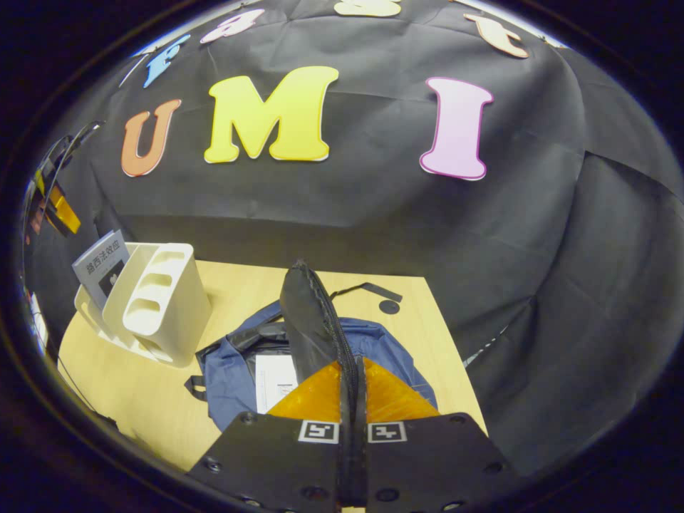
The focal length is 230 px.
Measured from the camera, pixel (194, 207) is 25.2 in away.
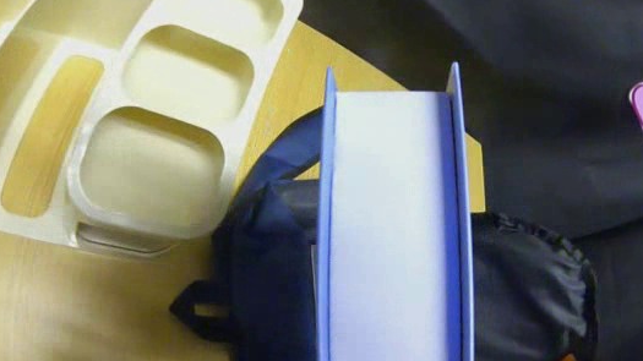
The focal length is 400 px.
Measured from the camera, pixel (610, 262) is 25.1 in away.
